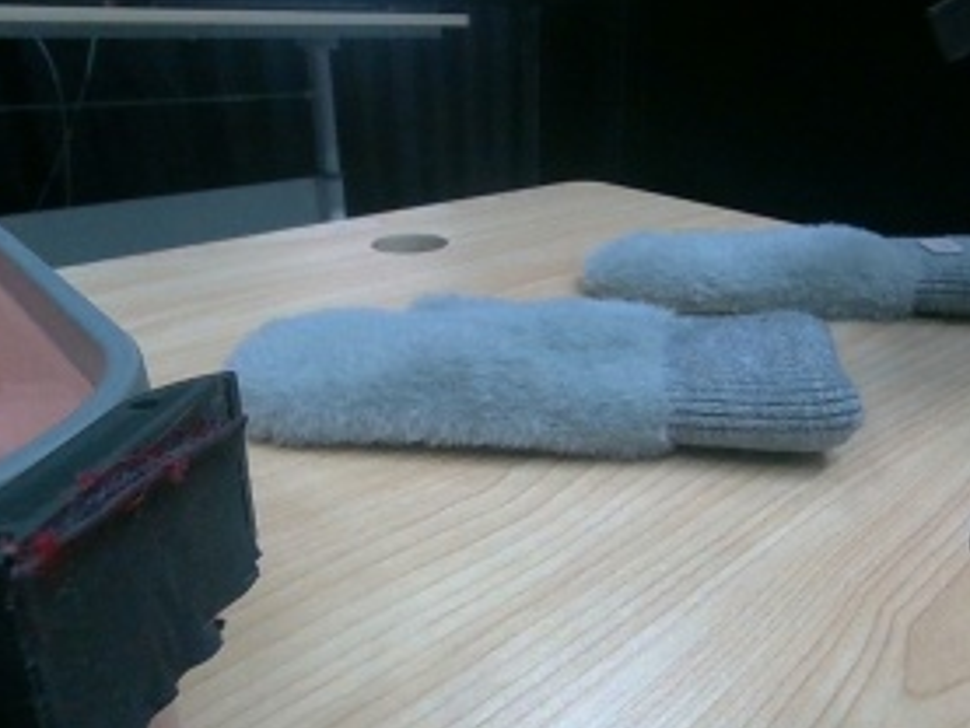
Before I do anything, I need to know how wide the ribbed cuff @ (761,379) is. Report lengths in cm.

5.9

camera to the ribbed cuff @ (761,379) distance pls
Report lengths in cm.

24.4

